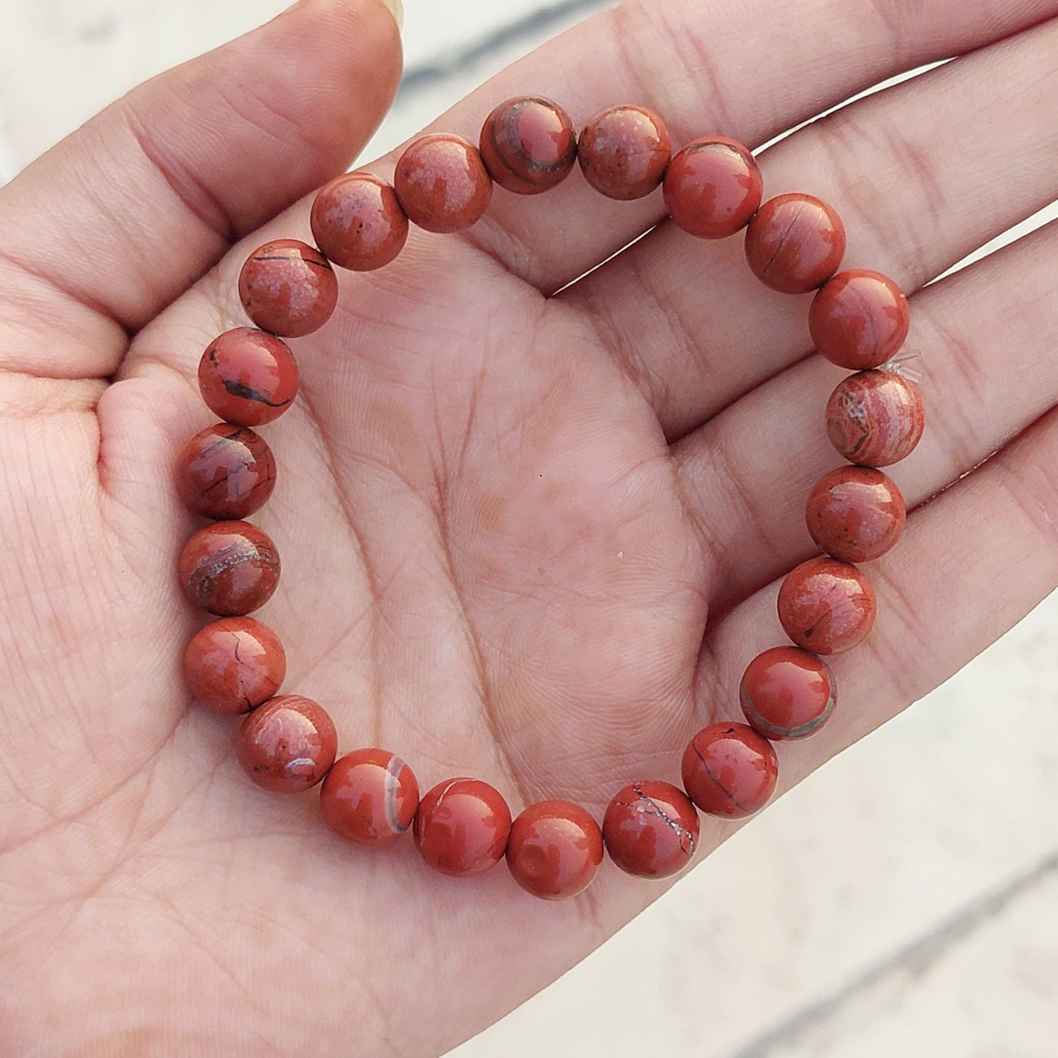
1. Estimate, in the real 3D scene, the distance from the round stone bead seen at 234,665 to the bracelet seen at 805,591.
~2 inches
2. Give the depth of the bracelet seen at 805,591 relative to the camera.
~6 inches
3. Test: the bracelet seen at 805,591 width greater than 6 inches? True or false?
false
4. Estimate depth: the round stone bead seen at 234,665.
~6 inches
